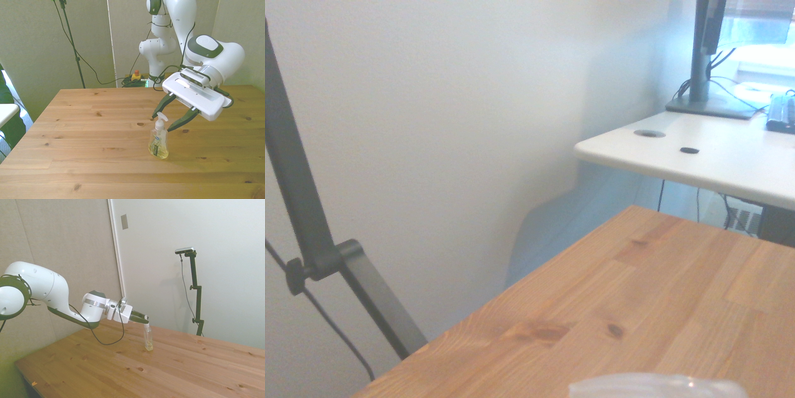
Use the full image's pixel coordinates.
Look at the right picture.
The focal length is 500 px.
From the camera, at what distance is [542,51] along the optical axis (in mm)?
984

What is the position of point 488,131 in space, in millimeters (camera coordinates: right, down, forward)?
(-70, -134, 918)

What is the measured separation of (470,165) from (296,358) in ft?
1.349

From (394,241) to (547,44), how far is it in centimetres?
48.8

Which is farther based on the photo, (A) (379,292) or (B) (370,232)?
(B) (370,232)

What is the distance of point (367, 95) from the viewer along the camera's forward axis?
2.244 feet

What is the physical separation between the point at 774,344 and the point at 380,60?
0.580 meters

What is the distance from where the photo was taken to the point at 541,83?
3.316 feet

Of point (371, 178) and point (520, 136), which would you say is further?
point (520, 136)

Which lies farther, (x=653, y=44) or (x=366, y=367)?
(x=653, y=44)

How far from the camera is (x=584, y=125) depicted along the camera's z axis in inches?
47.53

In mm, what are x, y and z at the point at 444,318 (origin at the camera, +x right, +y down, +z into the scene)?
(-159, 220, 970)

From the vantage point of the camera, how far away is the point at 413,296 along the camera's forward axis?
87.7cm

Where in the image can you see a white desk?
[696,158]

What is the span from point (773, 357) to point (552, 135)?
0.735 metres

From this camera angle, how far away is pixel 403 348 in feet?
1.565

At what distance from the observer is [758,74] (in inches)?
95.24

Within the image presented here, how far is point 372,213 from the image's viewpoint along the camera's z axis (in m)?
0.750
